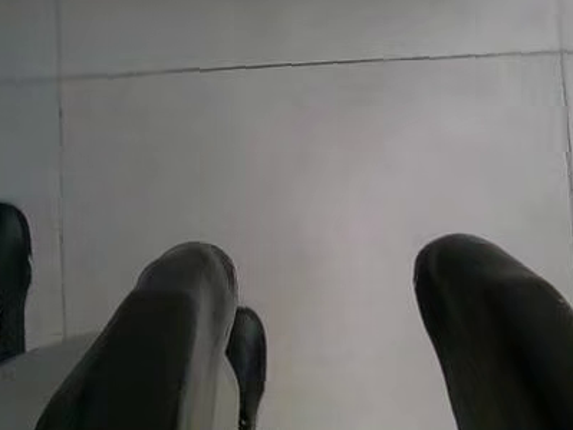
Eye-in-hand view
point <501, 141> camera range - 62.2 centimetres
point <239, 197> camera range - 63.2 centimetres
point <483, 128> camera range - 62.2 centimetres
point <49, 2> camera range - 64.5 centimetres
